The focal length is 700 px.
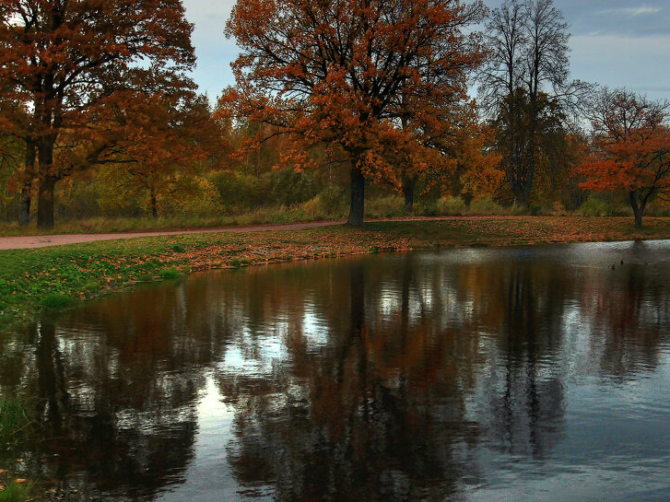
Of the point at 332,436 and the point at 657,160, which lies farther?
the point at 657,160

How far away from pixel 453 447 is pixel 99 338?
7.48 meters

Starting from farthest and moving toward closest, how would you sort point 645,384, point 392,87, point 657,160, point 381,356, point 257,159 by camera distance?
point 257,159, point 657,160, point 392,87, point 381,356, point 645,384

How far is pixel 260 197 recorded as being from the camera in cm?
6454

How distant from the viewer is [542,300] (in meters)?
15.8

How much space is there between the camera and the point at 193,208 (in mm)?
56098

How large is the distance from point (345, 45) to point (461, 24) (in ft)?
19.3

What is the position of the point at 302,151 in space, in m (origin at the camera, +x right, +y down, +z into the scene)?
(-1.45, -4.60, 32.34)

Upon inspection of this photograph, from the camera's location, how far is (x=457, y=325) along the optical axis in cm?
1289

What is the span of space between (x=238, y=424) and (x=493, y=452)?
108 inches

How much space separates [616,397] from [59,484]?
6019mm

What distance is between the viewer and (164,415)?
792cm

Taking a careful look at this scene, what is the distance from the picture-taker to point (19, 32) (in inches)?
1296

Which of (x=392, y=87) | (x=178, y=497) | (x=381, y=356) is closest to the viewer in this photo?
(x=178, y=497)

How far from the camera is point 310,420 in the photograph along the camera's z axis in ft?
24.8

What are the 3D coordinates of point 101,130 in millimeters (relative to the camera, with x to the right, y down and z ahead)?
(-10949, -5709, 33783)

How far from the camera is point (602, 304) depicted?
1514 cm

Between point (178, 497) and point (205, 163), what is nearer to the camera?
point (178, 497)

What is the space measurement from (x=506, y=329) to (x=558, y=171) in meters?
46.1

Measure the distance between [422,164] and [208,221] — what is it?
1267 cm

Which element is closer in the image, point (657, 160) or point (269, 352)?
point (269, 352)

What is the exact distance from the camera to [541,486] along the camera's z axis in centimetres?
568

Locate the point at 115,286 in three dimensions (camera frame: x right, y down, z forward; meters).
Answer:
(-5.76, 0.95, 18.93)
